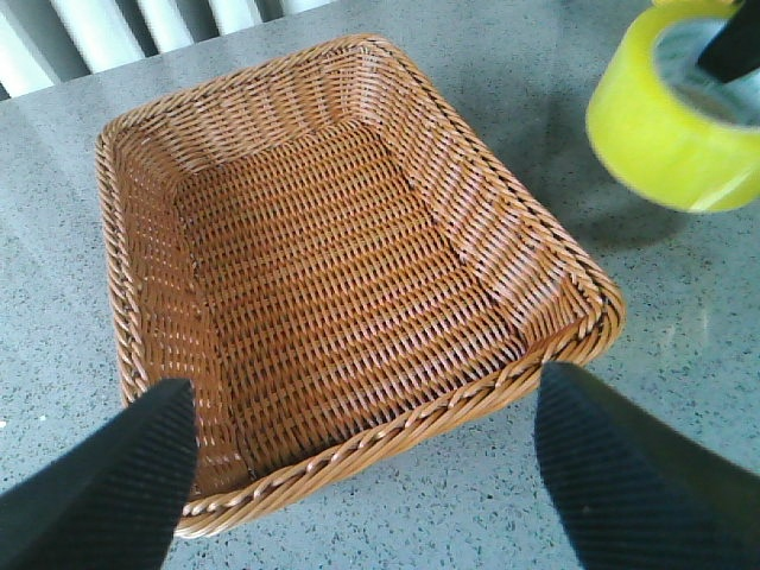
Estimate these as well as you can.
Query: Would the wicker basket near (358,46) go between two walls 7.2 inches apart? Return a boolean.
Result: False
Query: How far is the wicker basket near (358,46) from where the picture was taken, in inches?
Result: 18.5 inches.
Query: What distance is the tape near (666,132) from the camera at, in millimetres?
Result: 245 millimetres.
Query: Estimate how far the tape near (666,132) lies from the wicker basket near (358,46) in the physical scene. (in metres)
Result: 0.290 metres.
